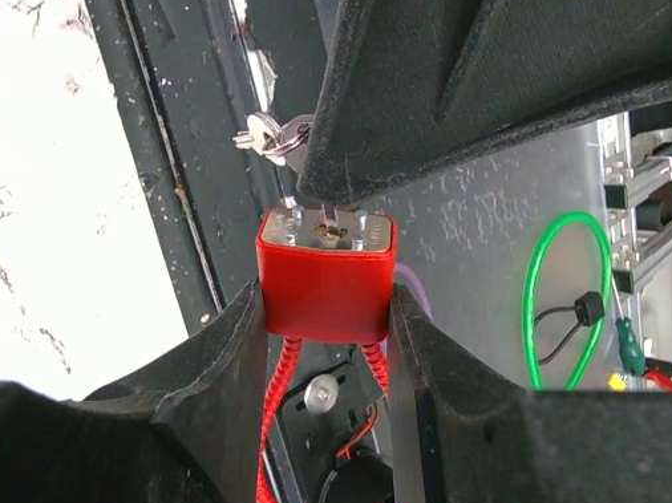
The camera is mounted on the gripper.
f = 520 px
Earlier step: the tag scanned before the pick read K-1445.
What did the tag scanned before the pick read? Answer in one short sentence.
The tag read K-1445.

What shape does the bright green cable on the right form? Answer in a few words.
An oval loop

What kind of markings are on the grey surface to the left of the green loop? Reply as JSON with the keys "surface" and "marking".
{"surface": "grey", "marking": "pale scratches and scuffs"}

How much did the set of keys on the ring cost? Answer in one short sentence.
I can't tell from the photo what the keys cost.

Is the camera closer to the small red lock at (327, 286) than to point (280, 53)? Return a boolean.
True

